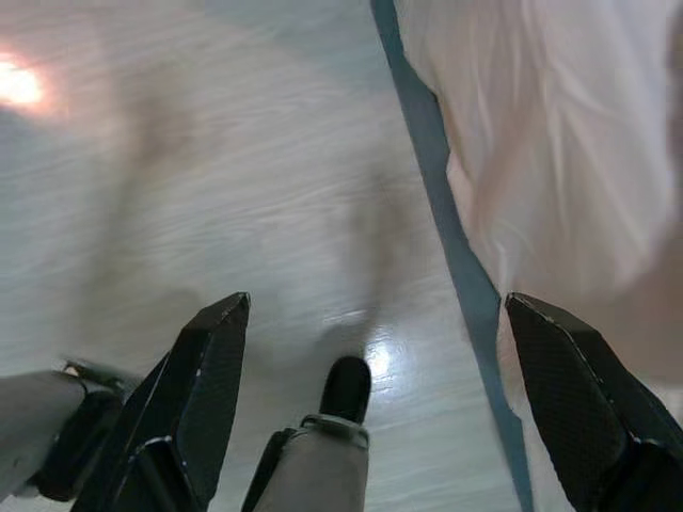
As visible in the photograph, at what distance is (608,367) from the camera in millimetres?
77

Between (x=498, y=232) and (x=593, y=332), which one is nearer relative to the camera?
(x=593, y=332)

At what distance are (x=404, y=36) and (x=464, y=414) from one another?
1.738ft

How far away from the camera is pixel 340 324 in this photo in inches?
26.06

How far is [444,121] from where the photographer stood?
454 millimetres

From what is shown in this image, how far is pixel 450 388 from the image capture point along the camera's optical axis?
0.65 metres

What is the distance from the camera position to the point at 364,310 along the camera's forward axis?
660 millimetres

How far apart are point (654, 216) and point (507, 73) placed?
14.8 cm

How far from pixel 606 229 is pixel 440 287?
41.2 cm

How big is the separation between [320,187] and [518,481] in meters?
0.54

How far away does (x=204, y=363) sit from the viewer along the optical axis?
0.260 feet

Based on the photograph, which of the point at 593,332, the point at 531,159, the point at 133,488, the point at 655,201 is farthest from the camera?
the point at 531,159

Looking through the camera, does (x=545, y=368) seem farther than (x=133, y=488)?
Yes

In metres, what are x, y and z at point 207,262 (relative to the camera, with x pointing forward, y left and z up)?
(0.687, 0.218, -0.024)

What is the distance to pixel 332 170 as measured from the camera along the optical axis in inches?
27.03

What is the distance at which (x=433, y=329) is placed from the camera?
65.3cm

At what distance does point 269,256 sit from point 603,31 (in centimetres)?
53.0

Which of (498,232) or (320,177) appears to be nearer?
(498,232)

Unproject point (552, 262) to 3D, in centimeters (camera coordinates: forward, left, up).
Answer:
(31.4, -15.2, -1.1)

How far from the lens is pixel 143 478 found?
0.07 meters

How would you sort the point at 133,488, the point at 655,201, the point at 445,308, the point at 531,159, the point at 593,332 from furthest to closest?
the point at 445,308, the point at 531,159, the point at 655,201, the point at 593,332, the point at 133,488

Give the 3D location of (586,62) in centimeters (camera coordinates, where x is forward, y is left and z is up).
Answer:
(24.4, -13.7, 10.5)

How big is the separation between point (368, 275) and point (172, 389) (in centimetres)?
59.5
